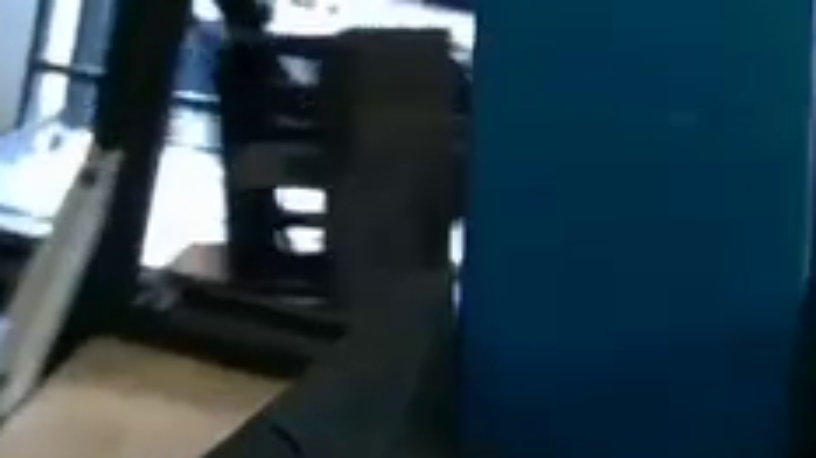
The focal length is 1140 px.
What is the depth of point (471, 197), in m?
0.10
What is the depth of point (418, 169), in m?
0.21
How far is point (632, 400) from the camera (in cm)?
9.3
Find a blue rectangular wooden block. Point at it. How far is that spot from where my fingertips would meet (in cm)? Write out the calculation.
Where the fingertips would meet: at (633, 313), depth: about 10.9 cm
Blue rectangular wooden block: at (649, 120), depth: about 9.4 cm
Forward = object depth - fingertip depth = 9.4 - 10.9 = -1.5 cm
Right of the fingertips: about 0.0 cm
Down from the fingertips: about -1.8 cm
Straight-line distance = sqrt(forward^2 + right^2 + down^2) = sqrt((-1.5)^2 + 0.0^2 + (-1.8)^2) = 2.3 cm
